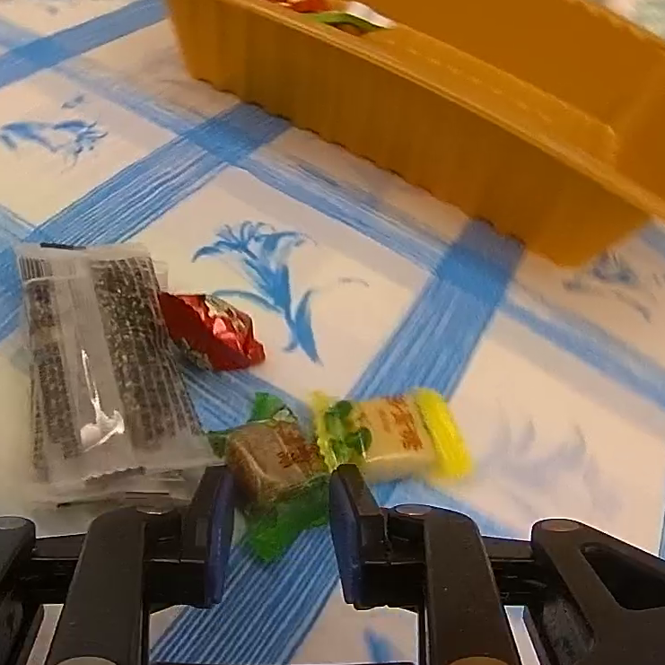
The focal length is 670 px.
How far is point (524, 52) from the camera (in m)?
0.373
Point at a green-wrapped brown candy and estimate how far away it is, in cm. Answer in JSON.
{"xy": [274, 469], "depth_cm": 14.8}
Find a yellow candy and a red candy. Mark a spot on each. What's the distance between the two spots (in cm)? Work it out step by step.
Yellow candy: pixel (400, 431), depth ≈ 18.1 cm
Red candy: pixel (214, 330), depth ≈ 18.4 cm
Gap across the image ≈ 5.8 cm
Depth gap = 18.4 - 18.1 = 0.3 cm
Distance = √(gap across the image² + depth gap²) = √(5.8² + 0.3²) = 5.8 cm
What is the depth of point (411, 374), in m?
0.213
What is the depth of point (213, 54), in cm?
29.1
